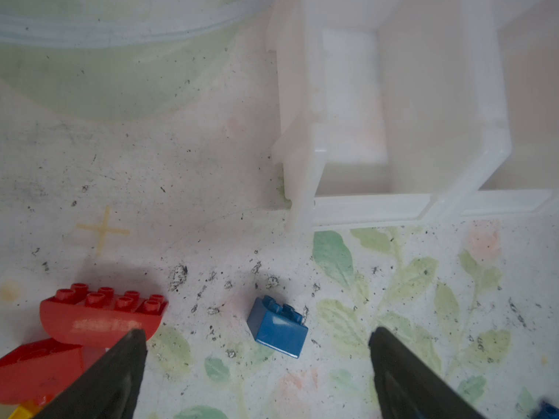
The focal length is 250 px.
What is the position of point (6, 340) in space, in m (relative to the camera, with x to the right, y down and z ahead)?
(-0.171, 0.076, 0.142)

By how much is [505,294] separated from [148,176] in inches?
13.30

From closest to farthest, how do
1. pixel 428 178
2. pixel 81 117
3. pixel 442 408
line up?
1. pixel 442 408
2. pixel 81 117
3. pixel 428 178

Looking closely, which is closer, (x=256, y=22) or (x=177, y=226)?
(x=177, y=226)

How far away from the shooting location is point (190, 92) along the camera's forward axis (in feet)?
0.60

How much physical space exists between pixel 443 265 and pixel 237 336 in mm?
193

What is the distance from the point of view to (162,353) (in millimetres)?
167

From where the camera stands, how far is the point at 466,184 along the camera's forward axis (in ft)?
0.56

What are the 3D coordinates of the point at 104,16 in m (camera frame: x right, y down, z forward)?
(-0.129, -0.134, 0.170)

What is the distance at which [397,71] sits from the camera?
0.21 m

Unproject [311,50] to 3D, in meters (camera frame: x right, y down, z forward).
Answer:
(0.016, -0.077, 0.128)

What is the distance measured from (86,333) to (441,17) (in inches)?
11.43

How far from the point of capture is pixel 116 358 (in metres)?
0.07

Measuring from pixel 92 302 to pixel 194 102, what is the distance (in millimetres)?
143

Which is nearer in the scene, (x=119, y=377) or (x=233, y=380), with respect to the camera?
(x=119, y=377)

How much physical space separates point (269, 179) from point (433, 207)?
0.394ft

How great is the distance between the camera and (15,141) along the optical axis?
14.9 centimetres

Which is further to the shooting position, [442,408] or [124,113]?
[124,113]

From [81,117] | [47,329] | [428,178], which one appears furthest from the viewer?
[428,178]

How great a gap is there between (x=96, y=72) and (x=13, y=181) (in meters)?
0.09

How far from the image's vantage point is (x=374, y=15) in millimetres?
214

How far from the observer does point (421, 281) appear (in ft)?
0.76

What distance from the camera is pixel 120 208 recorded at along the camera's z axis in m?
0.17
